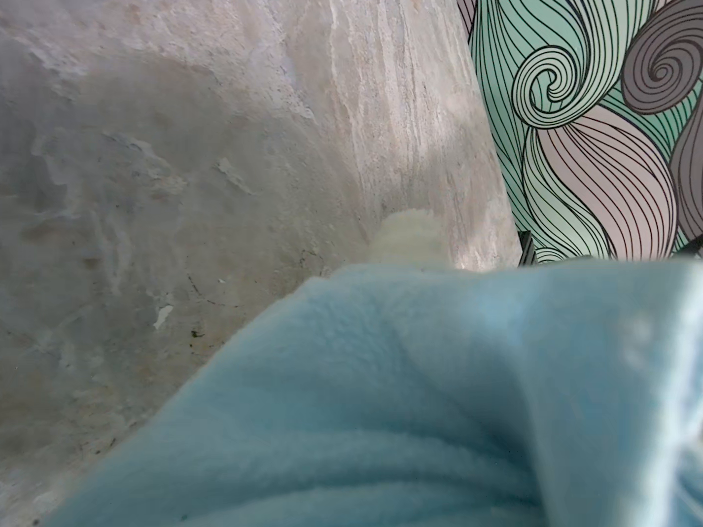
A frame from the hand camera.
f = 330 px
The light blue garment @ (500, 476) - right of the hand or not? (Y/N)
Y

